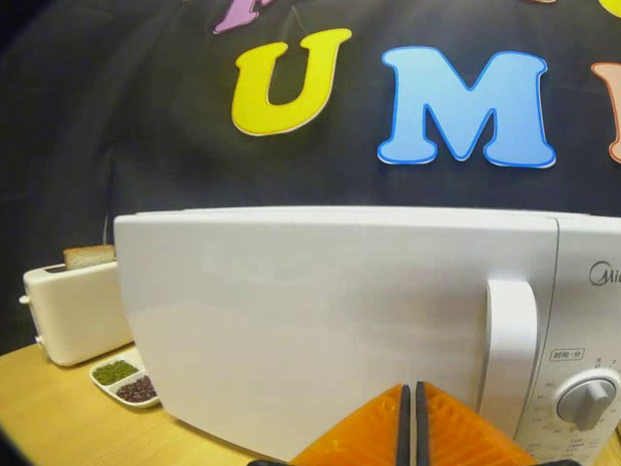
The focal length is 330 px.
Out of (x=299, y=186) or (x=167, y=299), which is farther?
(x=299, y=186)

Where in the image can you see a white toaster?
(73, 310)

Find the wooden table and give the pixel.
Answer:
[89, 465]

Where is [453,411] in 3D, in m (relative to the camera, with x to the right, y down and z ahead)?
(0.050, 0.081, 0.101)

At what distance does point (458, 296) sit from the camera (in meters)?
0.13

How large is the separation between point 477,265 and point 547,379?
0.08 meters

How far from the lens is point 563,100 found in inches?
17.60

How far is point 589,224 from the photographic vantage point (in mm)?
103

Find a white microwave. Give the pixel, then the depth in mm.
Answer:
(330, 315), 158 mm

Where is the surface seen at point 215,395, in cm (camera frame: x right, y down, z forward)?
(-8.2, 13.4, 21.6)

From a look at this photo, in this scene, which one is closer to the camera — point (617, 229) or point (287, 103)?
point (617, 229)

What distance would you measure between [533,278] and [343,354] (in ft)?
0.34

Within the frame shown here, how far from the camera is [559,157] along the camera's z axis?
451 mm

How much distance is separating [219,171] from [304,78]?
0.988 feet

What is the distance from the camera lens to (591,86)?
0.42 m

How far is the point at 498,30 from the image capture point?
502 mm

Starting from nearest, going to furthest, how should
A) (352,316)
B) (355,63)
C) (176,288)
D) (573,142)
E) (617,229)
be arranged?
1. (617,229)
2. (352,316)
3. (176,288)
4. (573,142)
5. (355,63)

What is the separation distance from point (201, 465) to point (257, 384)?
0.505 ft

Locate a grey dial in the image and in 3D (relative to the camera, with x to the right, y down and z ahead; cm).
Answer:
[586, 402], at (12.9, 9.8, 9.8)

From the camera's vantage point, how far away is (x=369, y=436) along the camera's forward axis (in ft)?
0.30

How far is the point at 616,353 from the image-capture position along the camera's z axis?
0.317ft
